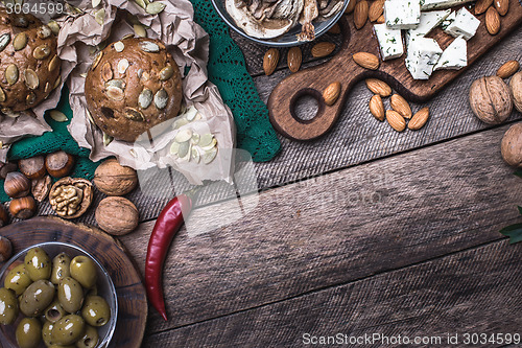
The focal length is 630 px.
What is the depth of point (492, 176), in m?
0.599
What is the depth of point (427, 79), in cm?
58.2
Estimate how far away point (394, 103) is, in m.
0.594
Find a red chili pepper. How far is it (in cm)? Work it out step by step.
Pixel: (162, 248)
Endpoints: (150, 302), (175, 196)
Apparent size = sqrt((175 - 150)^2 + (302 - 196)^2) = 109 px
Real size ≈ 9.9 cm
Distance from the camera = focal length * real size / apparent size = 630 * 9.9 / 109 = 57.2 cm
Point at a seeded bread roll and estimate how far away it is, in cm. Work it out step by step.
Pixel: (133, 88)
Endpoints: (107, 133), (159, 41)
Apparent size = sqrt((159 - 107)^2 + (133 - 41)^2) = 106 px
Real size ≈ 9.0 cm
Distance from the camera = focal length * real size / apparent size = 630 * 9.0 / 106 = 53.5 cm
